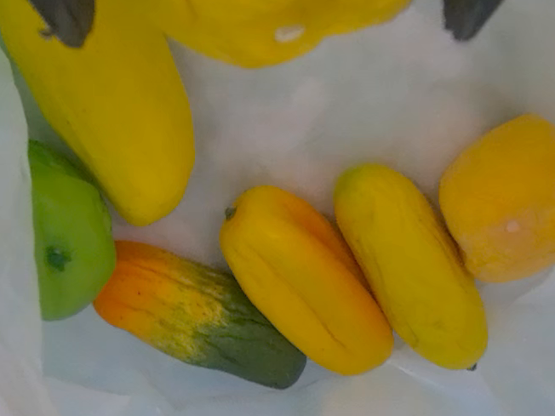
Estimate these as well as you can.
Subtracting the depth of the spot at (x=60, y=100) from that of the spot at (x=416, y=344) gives sixty-nine millimetres.
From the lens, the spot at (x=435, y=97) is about two hundred ninety millimetres away.
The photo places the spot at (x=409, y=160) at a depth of three hundred two millimetres.
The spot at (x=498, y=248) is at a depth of two hundred sixty-three millimetres.
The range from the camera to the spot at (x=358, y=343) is two hundred ninety-five millimetres.
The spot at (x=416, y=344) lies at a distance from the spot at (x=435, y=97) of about one hundred sixteen millimetres.
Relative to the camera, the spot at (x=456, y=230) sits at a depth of two hundred seventy-three millimetres.
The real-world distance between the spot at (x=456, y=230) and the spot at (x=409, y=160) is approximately forty-seven millimetres.
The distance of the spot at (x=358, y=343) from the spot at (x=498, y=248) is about eighty-three millimetres.
